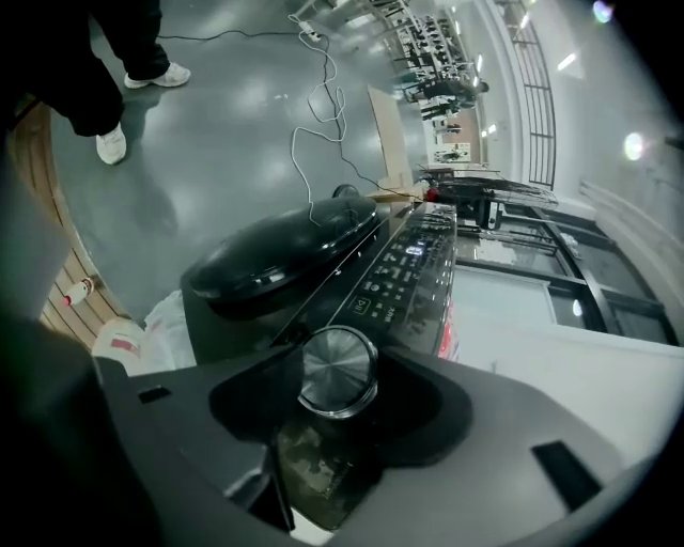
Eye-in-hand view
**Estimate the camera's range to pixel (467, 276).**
1.468 metres

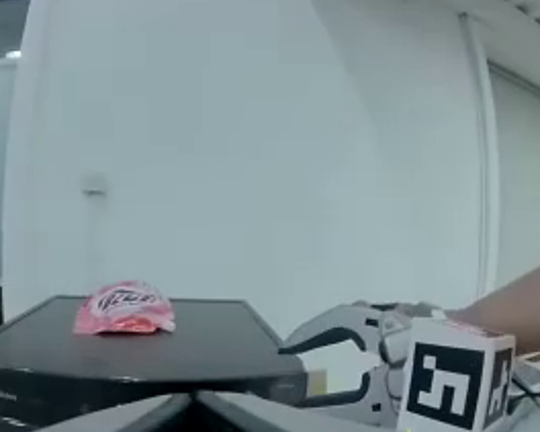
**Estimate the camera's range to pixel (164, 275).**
1.113 metres

